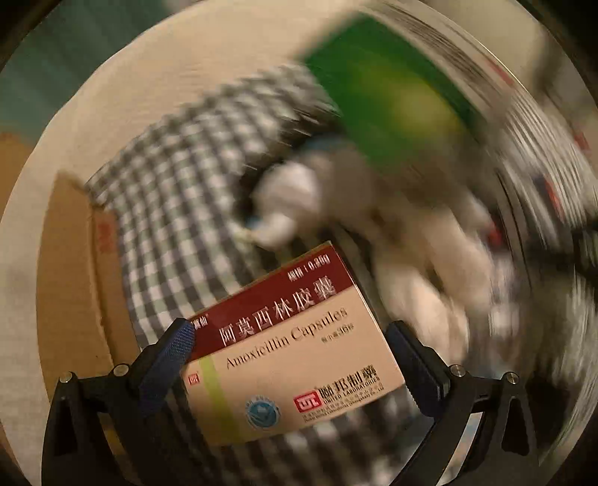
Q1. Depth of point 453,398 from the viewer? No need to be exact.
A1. about 5 cm

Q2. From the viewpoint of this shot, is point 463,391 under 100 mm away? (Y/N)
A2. Y

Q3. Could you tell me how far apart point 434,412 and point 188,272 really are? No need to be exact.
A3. about 17 cm

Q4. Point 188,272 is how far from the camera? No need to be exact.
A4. about 16 cm

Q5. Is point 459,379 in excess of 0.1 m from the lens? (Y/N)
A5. N

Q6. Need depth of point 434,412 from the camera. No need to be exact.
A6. about 5 cm

